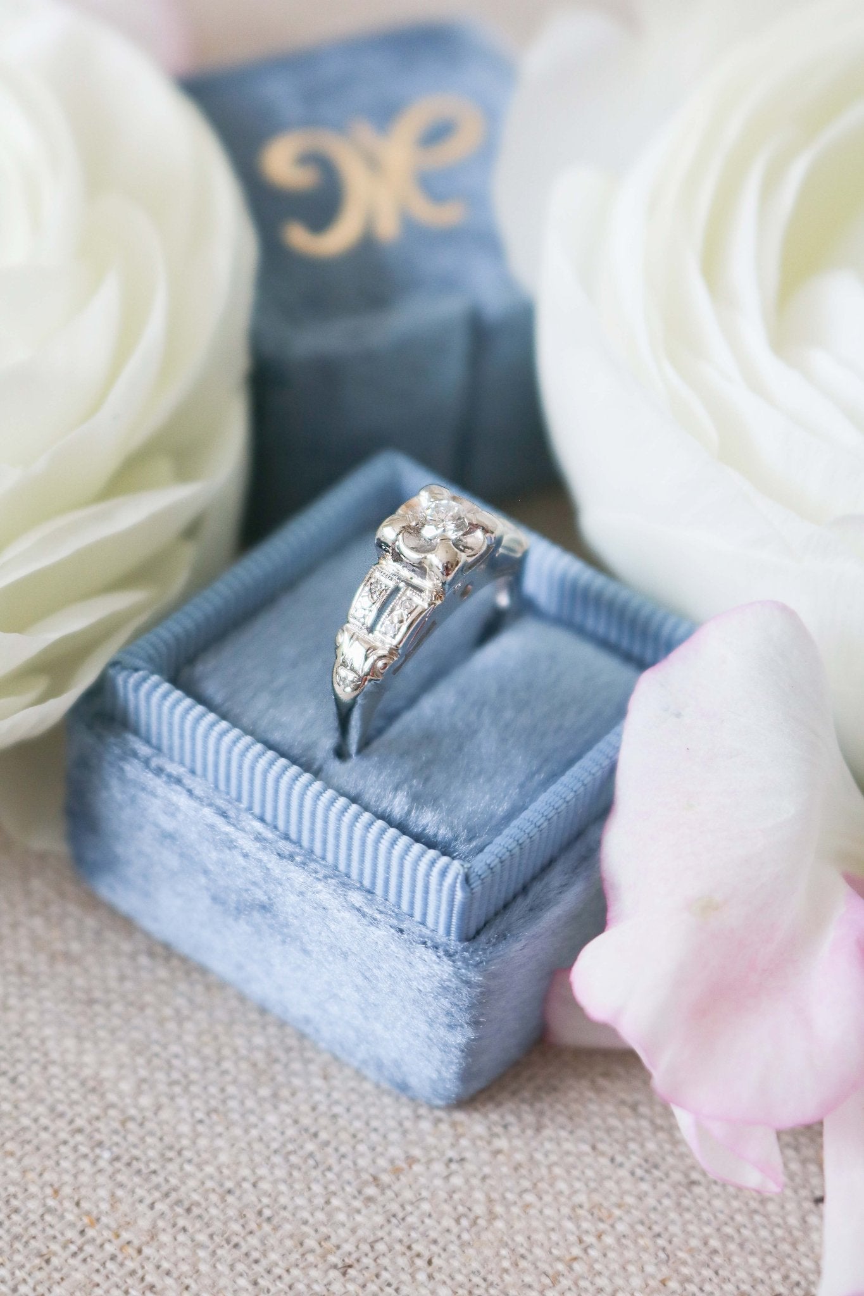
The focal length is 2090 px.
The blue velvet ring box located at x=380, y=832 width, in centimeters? Approximately 5.2 cm.
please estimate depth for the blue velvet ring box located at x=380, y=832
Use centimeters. Roughly 19.1 cm.
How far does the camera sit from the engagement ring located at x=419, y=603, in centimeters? Roughly 19.8 cm from the viewpoint.
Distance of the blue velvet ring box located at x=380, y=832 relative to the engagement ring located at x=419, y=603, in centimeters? Roughly 2.3 cm in a straight line.
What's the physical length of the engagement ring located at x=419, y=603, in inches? My estimate is 1.1 in.
